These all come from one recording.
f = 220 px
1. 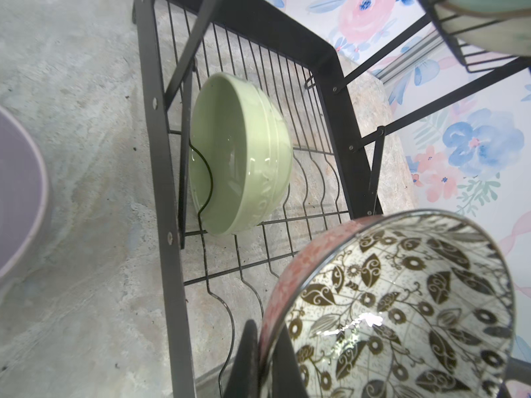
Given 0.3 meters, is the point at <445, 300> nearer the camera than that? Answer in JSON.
{"value": true}

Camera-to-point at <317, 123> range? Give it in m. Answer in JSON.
{"value_m": 0.398}

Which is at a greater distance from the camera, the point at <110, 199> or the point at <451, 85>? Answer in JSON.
{"value": "point at <451, 85>"}

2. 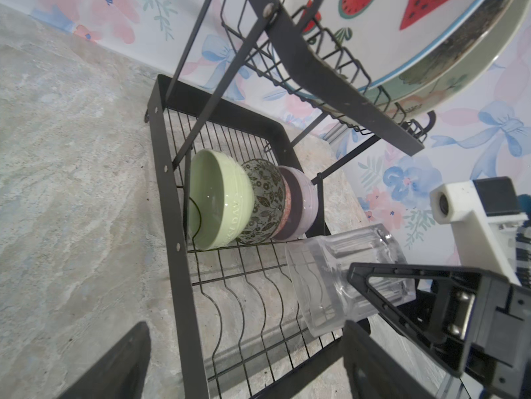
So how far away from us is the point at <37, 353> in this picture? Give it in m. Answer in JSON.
{"value_m": 0.164}

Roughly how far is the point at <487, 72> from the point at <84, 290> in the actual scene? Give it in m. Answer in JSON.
{"value_m": 0.922}

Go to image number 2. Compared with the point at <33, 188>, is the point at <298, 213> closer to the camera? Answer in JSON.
{"value": false}

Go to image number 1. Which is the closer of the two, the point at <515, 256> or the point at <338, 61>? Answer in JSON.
{"value": "point at <338, 61>"}

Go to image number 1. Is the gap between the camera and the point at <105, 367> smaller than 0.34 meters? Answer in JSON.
{"value": true}

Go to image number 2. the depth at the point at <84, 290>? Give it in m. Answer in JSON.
{"value_m": 0.203}

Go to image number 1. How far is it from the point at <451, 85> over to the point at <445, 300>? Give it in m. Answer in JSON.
{"value_m": 0.697}

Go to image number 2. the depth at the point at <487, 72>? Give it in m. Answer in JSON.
{"value_m": 0.618}

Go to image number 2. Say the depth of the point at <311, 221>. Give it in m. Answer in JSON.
{"value_m": 0.341}

